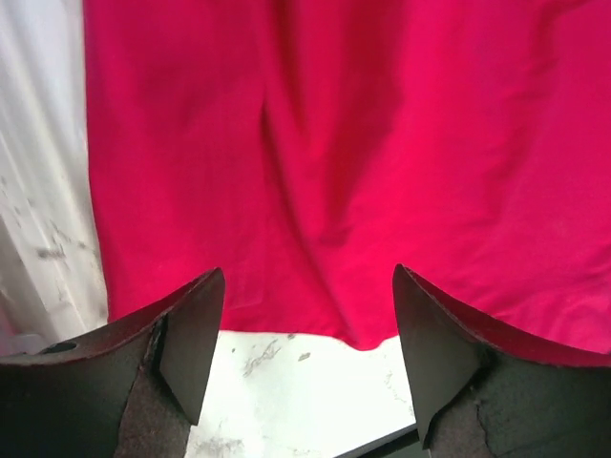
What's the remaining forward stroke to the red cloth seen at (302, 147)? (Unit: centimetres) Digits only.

11

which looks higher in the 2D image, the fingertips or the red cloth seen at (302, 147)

The red cloth seen at (302, 147).

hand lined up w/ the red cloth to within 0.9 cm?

No.

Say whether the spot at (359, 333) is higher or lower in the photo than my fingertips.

Lower.

